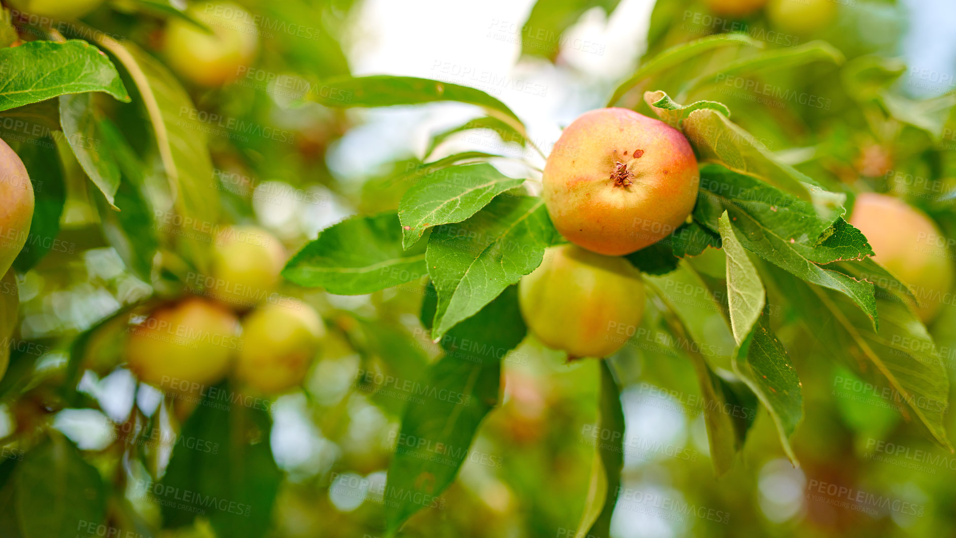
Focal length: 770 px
Q: Which is the closer of the two, the green apple at <582, 301> or the green leaf at <758, 341>?
A: the green leaf
Q: How much jaw opening does the green apple at <582, 301> require? Report lengths in m.
A: 0.052 metres
Q: how far between the green apple at <582, 301> and the green leaf at <758, 341>
Report lengths in m.
A: 0.077 metres
Q: Please tell me how long the green leaf at <758, 341> is. Report lengths in m.
A: 0.082 metres
